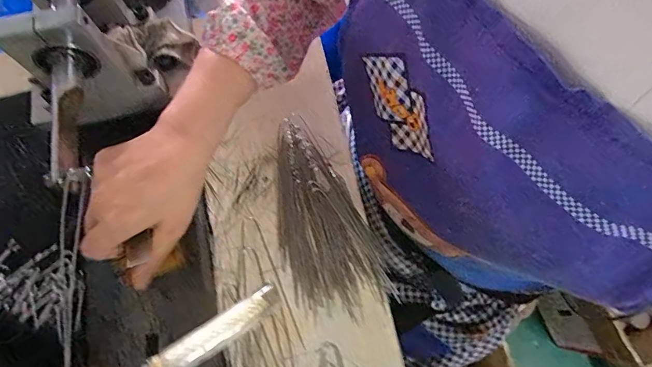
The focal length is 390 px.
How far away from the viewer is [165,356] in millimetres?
235

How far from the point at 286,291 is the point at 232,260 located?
6.3 cm

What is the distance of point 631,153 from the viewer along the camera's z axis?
161 millimetres

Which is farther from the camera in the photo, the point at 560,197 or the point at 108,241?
the point at 108,241

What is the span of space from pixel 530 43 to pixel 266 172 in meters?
0.296

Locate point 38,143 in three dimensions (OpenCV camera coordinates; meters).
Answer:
(-0.326, -0.045, 0.440)

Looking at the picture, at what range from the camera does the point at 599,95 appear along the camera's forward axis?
0.529 ft

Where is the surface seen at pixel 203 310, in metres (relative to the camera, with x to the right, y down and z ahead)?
(-0.117, 0.121, 0.370)

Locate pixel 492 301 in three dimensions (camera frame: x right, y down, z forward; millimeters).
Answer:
(180, 128, 420)

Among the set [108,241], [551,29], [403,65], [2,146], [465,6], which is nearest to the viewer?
[551,29]

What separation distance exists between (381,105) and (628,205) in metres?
0.153

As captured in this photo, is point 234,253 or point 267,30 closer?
point 267,30

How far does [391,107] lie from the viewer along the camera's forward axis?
0.862ft

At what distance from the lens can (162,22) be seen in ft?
1.179

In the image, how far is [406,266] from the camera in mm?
402

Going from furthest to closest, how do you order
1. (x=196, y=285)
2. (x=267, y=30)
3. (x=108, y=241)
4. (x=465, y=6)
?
(x=196, y=285) > (x=267, y=30) > (x=108, y=241) > (x=465, y=6)

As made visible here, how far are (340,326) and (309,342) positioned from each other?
0.106 ft

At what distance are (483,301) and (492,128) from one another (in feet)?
0.934

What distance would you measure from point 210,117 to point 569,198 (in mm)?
261

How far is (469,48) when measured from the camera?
193mm

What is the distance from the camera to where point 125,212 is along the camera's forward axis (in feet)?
0.983

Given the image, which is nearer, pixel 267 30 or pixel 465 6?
pixel 465 6

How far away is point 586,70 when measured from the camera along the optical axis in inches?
6.33
